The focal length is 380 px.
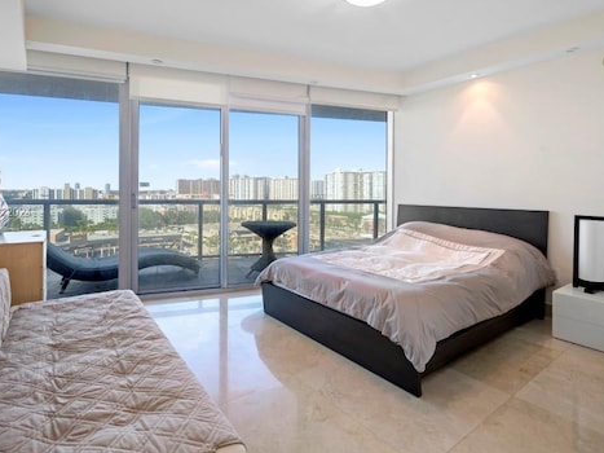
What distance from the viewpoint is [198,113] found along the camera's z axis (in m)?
4.13

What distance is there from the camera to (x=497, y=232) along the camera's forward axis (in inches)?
162

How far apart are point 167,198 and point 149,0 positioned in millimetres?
1984

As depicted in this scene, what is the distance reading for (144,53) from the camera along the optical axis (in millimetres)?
3340

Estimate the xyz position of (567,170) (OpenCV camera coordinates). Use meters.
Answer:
(2.46, -0.53, 3.64)

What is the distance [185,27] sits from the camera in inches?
127

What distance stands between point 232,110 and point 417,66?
2.23 m

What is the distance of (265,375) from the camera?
2.49 m

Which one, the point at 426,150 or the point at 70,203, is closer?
the point at 70,203

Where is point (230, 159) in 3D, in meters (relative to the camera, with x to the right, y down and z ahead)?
(-0.83, -0.77, 4.29)

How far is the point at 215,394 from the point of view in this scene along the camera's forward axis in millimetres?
2256

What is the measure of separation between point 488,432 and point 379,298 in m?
0.87

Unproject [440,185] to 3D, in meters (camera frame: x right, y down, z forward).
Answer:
(1.70, -0.51, 4.76)

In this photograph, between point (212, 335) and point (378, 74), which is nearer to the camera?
point (212, 335)

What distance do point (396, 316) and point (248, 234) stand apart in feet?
8.66

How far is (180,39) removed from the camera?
11.4 ft

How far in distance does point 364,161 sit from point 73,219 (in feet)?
12.1

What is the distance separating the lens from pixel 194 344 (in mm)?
2920

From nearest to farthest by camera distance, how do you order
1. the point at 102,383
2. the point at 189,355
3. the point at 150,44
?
the point at 102,383
the point at 189,355
the point at 150,44

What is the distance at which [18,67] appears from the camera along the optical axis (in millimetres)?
3054

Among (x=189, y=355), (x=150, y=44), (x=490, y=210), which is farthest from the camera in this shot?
(x=490, y=210)

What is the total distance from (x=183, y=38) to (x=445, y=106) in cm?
311
